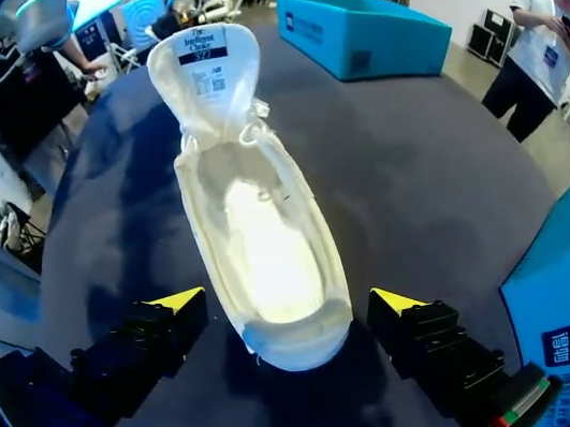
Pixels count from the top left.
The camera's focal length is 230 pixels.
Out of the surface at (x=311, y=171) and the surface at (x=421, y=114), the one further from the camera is the surface at (x=421, y=114).
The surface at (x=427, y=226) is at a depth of 21 cm.
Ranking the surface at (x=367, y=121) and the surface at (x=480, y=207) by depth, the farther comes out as the surface at (x=367, y=121).
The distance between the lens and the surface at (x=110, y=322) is 18 cm.
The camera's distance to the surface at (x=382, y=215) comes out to 22 cm.
